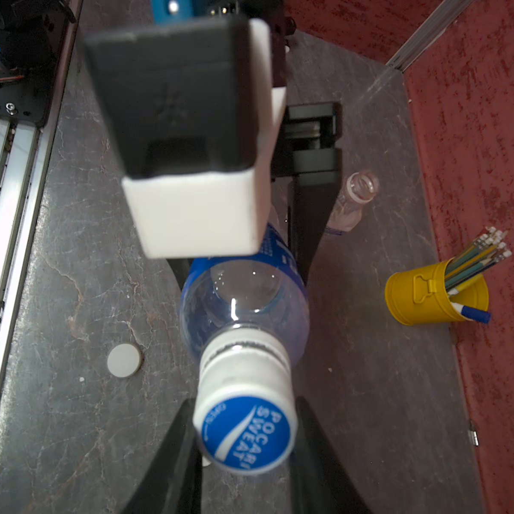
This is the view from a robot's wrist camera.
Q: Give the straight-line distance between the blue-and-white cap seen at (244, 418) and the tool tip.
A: It measures 2.4 centimetres.
